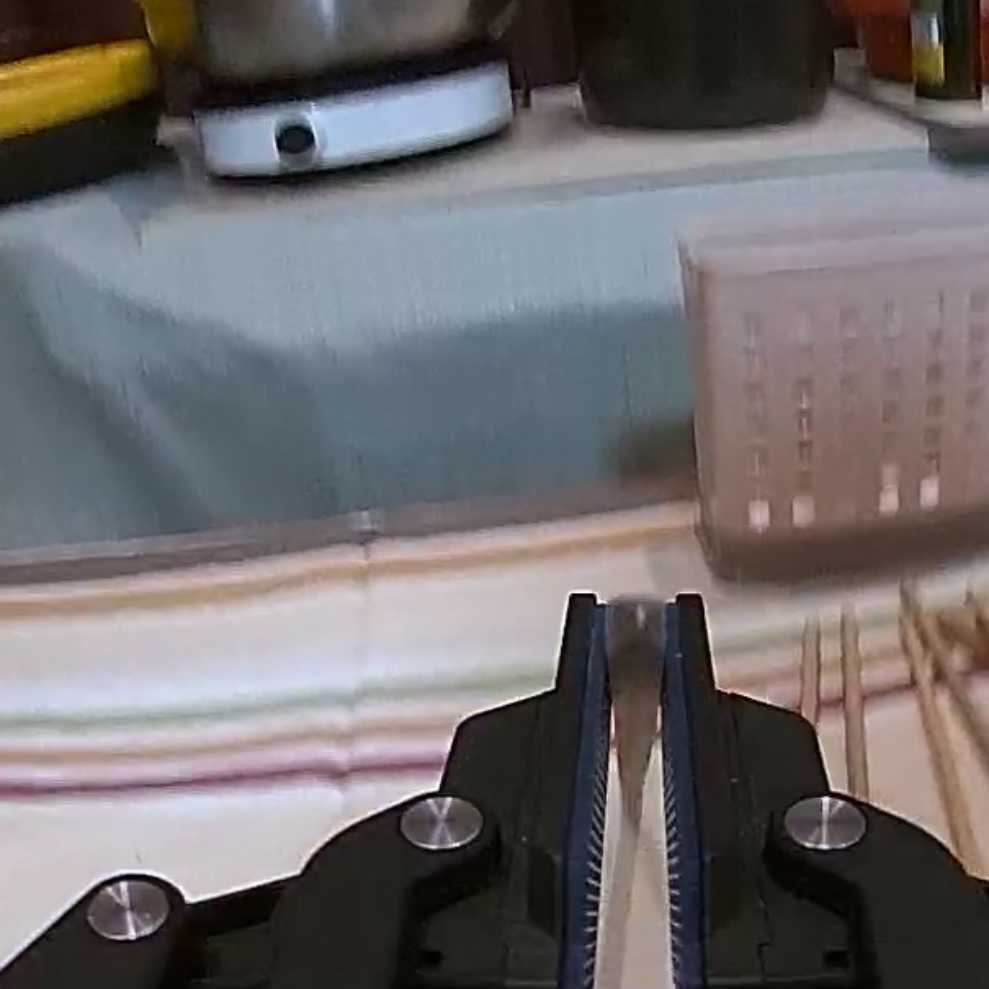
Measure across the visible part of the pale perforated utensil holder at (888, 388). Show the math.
Actual size ≈ 15.9 cm
Edge pixels: (886, 201), (914, 551)
Size in pixels = √((914 - 886)² + (551 - 201)²) = 351 px
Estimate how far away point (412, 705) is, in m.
0.38
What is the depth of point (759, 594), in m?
0.43
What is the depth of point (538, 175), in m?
0.71
